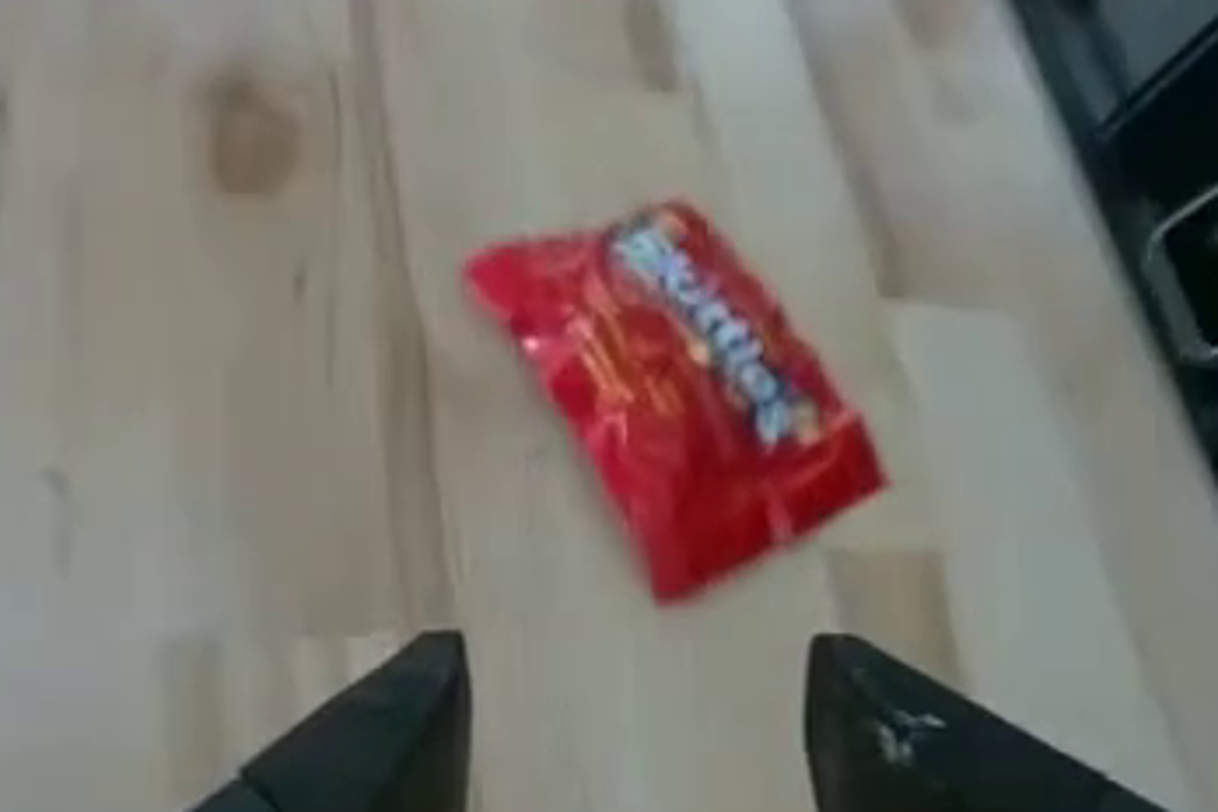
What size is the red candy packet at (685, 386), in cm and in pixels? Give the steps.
Physical size ≈ 7.9 cm
Opposite edges: (592, 232), (781, 544)
Size in the image = √((781 − 592)² + (544 − 232)²) = 365 px
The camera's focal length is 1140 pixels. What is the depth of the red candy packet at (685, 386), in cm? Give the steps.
Distance = focal length × physical size ÷ size in the image = 1140 × 7.9 ÷ 365 = 24.7 cm
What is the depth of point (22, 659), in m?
0.174
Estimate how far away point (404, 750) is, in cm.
7.8
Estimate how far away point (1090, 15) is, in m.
0.377
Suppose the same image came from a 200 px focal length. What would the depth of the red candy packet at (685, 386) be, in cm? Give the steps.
Distance = focal length × physical size ÷ size in the image = 200 × 7.9 ÷ 365 = 4.3 cm
